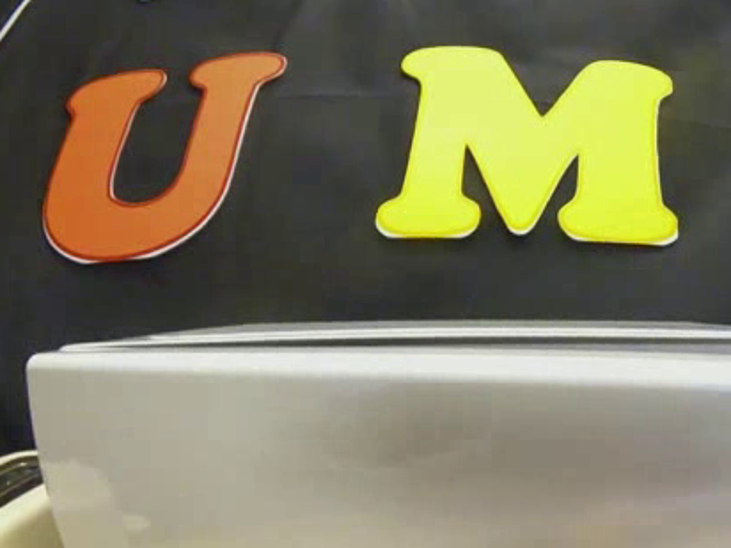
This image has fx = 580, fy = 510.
When you look at this picture and think about how far things are from the camera, which would you say is nearer, the surface at (x=245, y=277) or the surface at (x=481, y=543)? Use a full sentence. Answer: Of the surface at (x=245, y=277) and the surface at (x=481, y=543), the camera is closer to the surface at (x=481, y=543).
Is the surface at (x=671, y=286) located more distant from the camera compared to the surface at (x=199, y=387)? Answer: yes
How far into the scene is the surface at (x=526, y=265), counting from the camera? Use a full sentence. Answer: The estimated depth of the surface at (x=526, y=265) from the camera is 63.6 cm.
